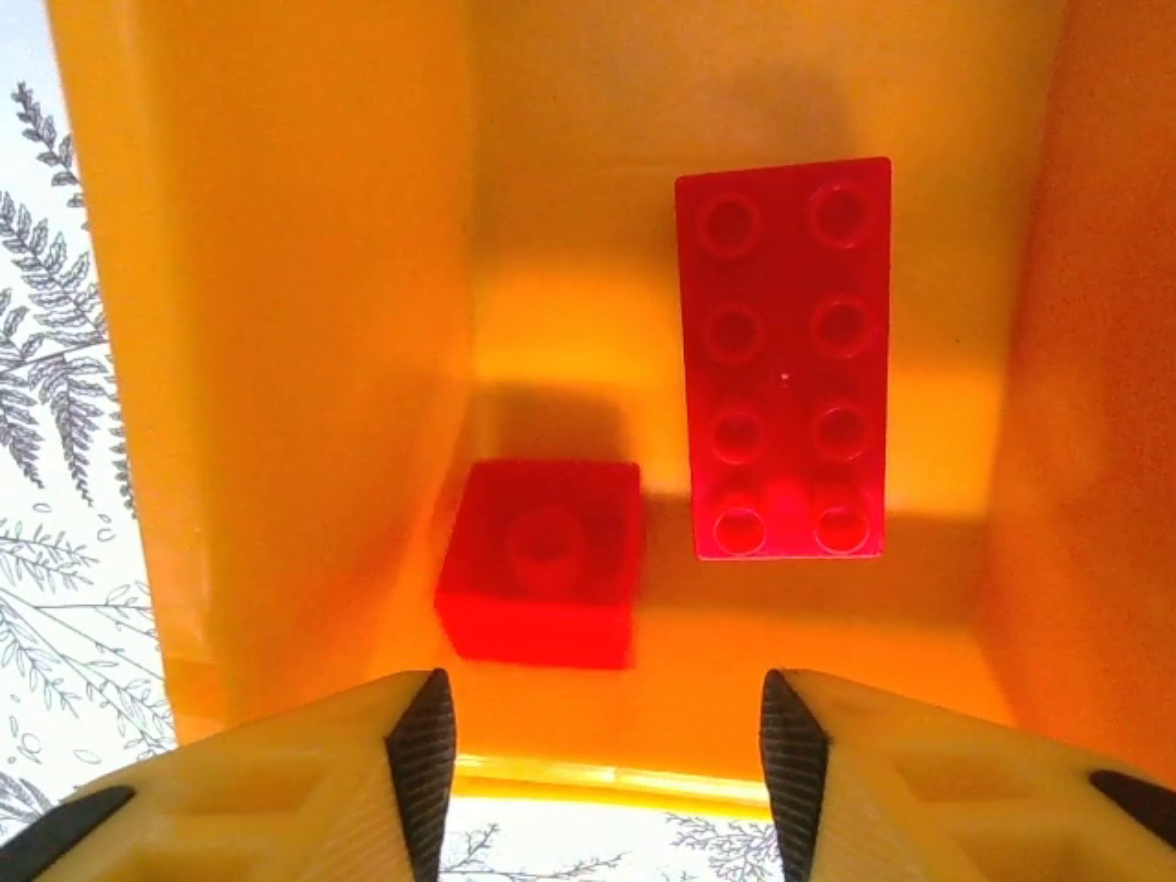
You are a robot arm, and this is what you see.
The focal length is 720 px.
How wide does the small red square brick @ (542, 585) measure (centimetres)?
About 3.3 centimetres.
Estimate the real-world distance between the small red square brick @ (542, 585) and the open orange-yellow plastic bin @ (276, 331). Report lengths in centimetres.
About 6.1 centimetres.
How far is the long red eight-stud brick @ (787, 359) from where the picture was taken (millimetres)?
About 111 millimetres.
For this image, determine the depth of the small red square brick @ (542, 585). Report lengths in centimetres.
About 11.9 centimetres.
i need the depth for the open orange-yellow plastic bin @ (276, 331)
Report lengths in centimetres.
About 7.8 centimetres.
